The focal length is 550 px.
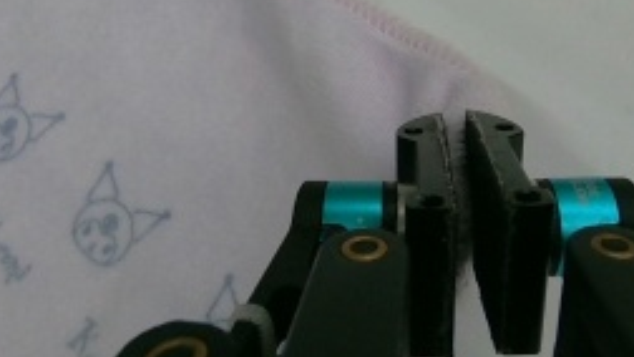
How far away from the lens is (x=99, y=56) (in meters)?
0.18

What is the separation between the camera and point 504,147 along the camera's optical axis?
3.59 inches

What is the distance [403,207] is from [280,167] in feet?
0.24

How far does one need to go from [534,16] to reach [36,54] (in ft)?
0.53

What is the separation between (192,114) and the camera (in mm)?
168

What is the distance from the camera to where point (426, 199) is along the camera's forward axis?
0.267 ft

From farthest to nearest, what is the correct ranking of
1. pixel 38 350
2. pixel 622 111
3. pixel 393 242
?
pixel 38 350 > pixel 622 111 > pixel 393 242

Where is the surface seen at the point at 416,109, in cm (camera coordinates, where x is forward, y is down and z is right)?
(13.6, -1.7, 2.5)

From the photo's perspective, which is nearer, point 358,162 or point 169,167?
point 358,162

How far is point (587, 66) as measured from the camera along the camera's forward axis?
140 mm

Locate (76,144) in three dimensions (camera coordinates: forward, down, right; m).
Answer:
(0.177, -0.011, -0.072)

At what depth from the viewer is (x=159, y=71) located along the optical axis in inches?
6.91

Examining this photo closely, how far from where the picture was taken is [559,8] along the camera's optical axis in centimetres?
14.6

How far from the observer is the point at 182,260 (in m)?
0.16

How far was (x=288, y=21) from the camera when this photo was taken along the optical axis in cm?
16.6

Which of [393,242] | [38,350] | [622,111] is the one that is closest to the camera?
[393,242]

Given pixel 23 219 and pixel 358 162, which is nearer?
pixel 358 162

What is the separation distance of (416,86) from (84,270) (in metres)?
0.10

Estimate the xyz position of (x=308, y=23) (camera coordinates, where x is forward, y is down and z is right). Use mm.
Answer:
(163, -46, -2)

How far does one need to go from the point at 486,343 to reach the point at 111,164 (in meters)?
0.12

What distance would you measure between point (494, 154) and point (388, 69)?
6.1cm

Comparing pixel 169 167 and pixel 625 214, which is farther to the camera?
pixel 169 167
